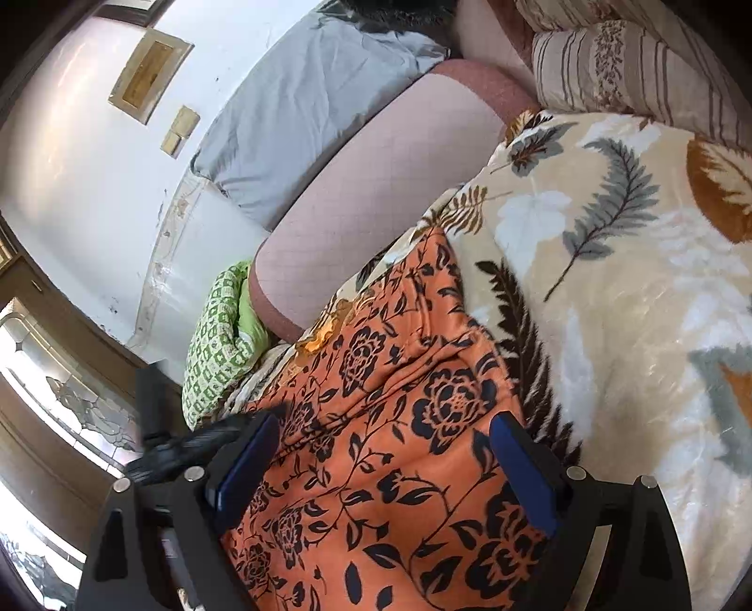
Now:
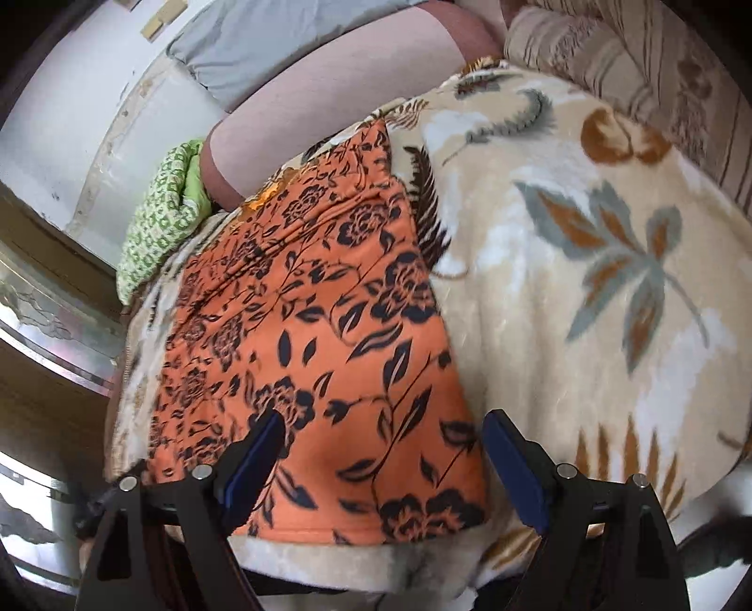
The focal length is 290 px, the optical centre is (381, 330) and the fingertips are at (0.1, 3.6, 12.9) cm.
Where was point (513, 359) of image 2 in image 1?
out of view
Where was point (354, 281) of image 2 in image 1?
[440, 515]
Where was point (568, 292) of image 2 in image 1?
out of view
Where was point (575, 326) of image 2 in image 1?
out of view
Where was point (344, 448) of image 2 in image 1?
out of view
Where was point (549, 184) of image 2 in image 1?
[722, 332]
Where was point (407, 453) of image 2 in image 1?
out of view
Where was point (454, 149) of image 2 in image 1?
[556, 270]
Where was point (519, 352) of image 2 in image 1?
out of view
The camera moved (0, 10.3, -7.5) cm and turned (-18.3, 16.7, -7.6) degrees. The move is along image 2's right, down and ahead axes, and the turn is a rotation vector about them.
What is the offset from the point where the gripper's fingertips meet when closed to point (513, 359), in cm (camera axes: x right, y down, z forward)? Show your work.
Same point in image 1: out of view, so can't triangulate
Depth ~ 15.2 cm
Right of the camera ~ 7.6 cm
Down from the camera ~ 1.6 cm
From the fingertips = (right, down, depth) - fingertips = (7.6, 1.6, 15.2) - (0.1, 3.6, 12.9) = (7.5, -2.0, 2.3) cm
If I closed now, would that point be between the fingertips? no
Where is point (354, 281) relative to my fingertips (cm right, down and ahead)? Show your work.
Same point in image 1: (440, 515)
Lens distortion: too large to triangulate
Depth ~ 25.0 cm
Right of the camera = (x - centre x) * depth / focal length = (354 - 381) * 25.0 / 290 = -2.3 cm
Down from the camera = (y - centre y) * depth / focal length = (281 - 330) * 25.0 / 290 = -4.2 cm
From the fingertips = (right, down, depth) - fingertips = (-2.3, -4.2, 25.0) - (0.1, 3.6, 12.9) = (-2.4, -7.8, 12.1) cm
If I closed now, would that point be between the fingertips? no
